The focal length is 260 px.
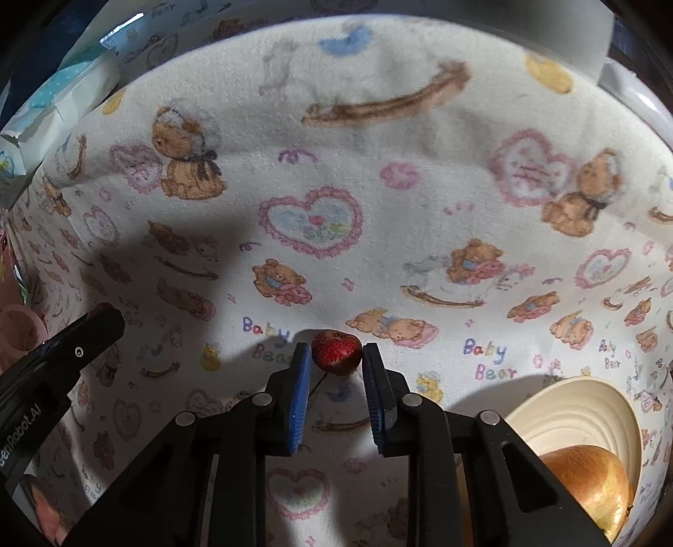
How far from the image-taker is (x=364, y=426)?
120 millimetres

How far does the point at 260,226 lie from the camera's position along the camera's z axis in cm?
8.9

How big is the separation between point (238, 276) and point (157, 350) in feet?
0.321

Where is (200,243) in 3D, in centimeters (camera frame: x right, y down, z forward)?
(-6.0, -1.8, 10.1)

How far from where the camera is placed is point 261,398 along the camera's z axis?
0.075m

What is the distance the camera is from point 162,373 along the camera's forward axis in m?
0.138

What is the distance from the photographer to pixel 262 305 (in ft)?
0.454

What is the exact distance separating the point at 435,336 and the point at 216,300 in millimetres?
128

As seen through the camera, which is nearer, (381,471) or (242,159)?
(242,159)

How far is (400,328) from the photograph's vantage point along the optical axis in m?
0.131

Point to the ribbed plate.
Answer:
[589, 412]

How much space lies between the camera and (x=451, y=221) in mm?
73

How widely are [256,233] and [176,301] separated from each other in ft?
0.338

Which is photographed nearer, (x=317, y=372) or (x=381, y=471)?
(x=381, y=471)

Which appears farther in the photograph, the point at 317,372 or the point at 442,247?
the point at 317,372

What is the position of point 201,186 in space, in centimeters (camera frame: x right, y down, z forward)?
(-4.6, -3.3, 7.5)

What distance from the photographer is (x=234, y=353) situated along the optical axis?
0.475 feet

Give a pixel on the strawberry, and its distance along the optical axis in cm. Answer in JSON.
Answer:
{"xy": [337, 352], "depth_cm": 11.8}

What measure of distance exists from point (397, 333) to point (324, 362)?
42mm
